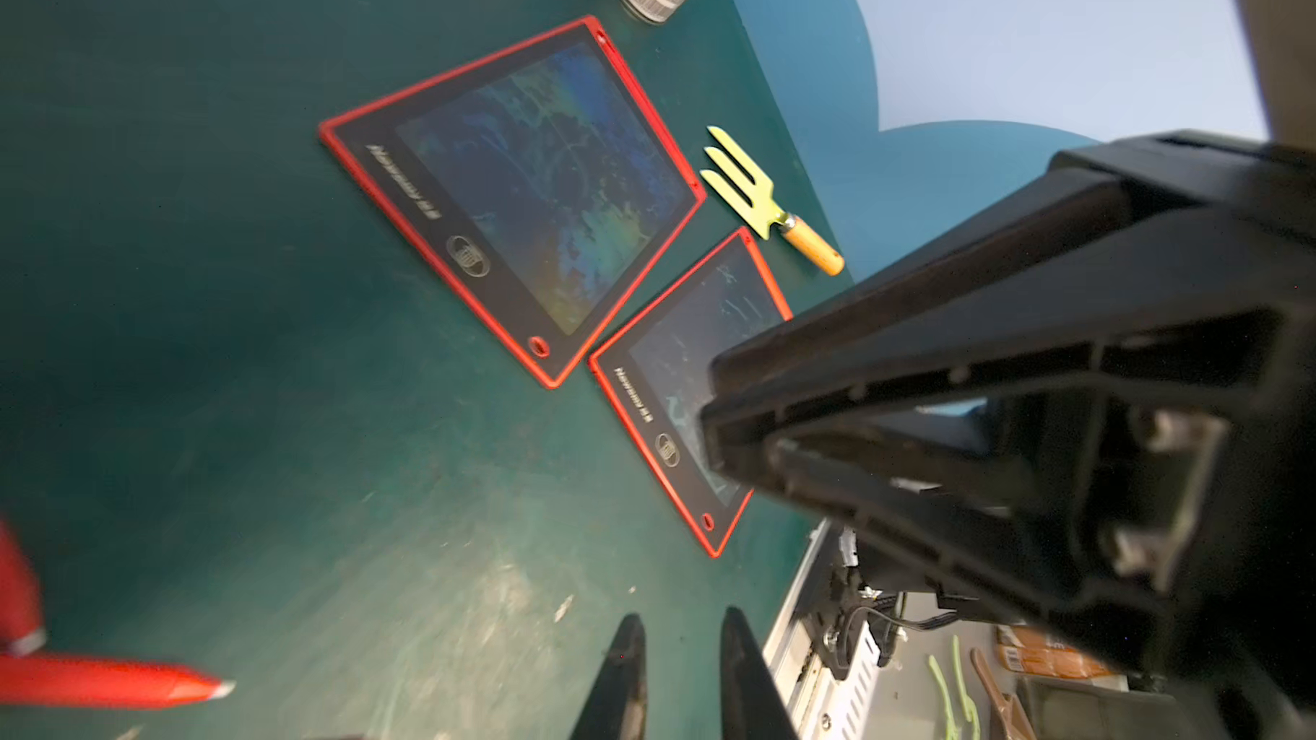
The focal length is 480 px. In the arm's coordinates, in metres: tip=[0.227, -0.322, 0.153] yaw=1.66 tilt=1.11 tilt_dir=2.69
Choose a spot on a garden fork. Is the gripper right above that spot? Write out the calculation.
Garden fork: at (757, 196)
Spot straight below the gripper: (421, 597)
Error right in the picture ≈ 0.228 m
Error up in the picture ≈ 0.300 m
Picture right, in the arm's axes = (cos(yaw), sin(yaw)) = (cos(1.66), sin(1.66)) = (-0.089, 0.996)
Picture up, in the arm's axes = (-sin(yaw), cos(yaw)) = (-0.996, -0.089)
Move = error right * picture right + error up * picture up = 0.228 * (-0.089, 0.996) + 0.300 * (-0.996, -0.089) = (-0.319, 0.200) m
Goal = tip + move = (0.227, -0.322) + (-0.319, 0.200) = (-0.092, -0.122) m
Length of the move = sqrt((-0.319)^2 + 0.200^2) = 0.377 m
Lined up (within 0.02 m)? 0.377 >= 0.02, so no
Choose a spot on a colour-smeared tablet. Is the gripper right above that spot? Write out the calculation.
Colour-smeared tablet: at (524, 196)
Spot straight below the gripper: (421, 597)
Error right in the picture ≈ 0.015 m
Error up in the picture ≈ 0.181 m
Picture right, in the arm's axes = (cos(yaw), sin(yaw)) = (cos(1.66), sin(1.66)) = (-0.089, 0.996)
Picture up, in the arm's axes = (-sin(yaw), cos(yaw)) = (-0.996, -0.089)
Move = error right * picture right + error up * picture up = 0.015 * (-0.089, 0.996) + 0.181 * (-0.996, -0.089) = (-0.182, -0.001) m
Goal = tip + move = (0.227, -0.322) + (-0.182, -0.001) = (0.045, -0.323) m
Length of the move = sqrt((-0.182)^2 + (-0.001)^2) = 0.182 m
Lined up (within 0.02 m)? 0.182 >= 0.02, so no
